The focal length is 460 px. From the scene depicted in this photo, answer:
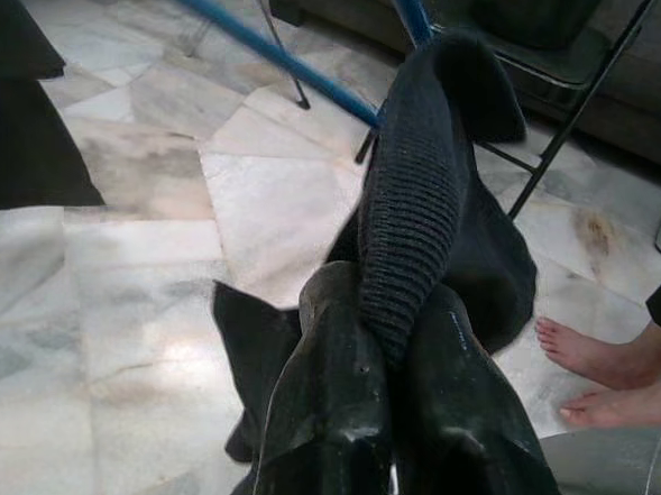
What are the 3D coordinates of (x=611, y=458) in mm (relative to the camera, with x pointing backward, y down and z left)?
(-281, 131, -174)

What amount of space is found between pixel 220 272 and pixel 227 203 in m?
0.200

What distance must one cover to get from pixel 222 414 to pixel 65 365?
0.300m

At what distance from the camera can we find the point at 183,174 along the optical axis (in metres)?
1.145

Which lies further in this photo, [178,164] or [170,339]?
[178,164]

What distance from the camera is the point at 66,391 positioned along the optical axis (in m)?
0.801

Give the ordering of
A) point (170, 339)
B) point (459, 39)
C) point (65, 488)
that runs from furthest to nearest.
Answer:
point (170, 339), point (65, 488), point (459, 39)

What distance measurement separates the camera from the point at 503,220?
0.408 feet

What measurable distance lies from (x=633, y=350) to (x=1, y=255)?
54.66 inches

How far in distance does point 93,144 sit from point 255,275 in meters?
0.576

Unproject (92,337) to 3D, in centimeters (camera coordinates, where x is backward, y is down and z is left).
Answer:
(-86.5, 17.0, 45.0)

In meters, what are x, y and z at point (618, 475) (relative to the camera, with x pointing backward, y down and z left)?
(-0.269, 0.136, -0.172)

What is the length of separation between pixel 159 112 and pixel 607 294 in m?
1.394

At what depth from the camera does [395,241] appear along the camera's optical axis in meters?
0.071

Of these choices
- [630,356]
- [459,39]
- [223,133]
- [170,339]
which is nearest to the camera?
[459,39]

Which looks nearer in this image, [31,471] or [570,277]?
[31,471]

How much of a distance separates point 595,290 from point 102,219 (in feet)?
4.385

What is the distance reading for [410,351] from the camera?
65 mm

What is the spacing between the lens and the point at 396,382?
65mm

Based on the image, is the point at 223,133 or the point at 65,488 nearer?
the point at 65,488

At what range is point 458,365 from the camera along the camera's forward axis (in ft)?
0.203

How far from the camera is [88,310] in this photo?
89.6 centimetres

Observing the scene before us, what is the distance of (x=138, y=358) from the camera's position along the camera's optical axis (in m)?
0.851
